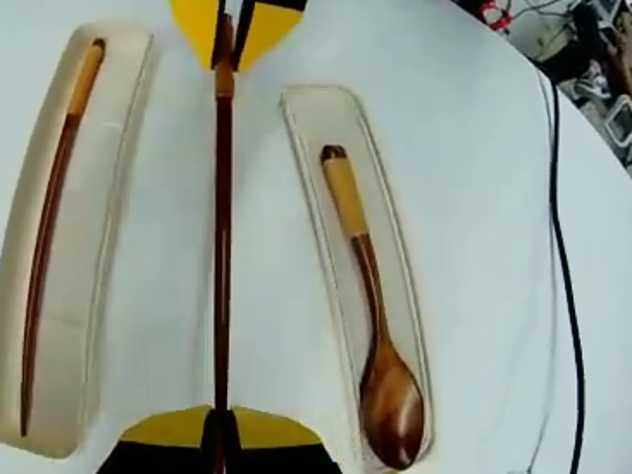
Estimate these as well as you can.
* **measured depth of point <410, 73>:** 26 centimeters
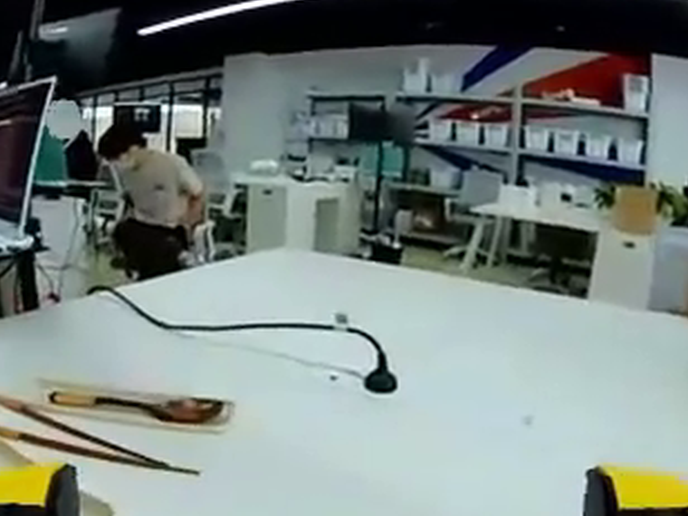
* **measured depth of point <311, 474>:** 35 centimeters
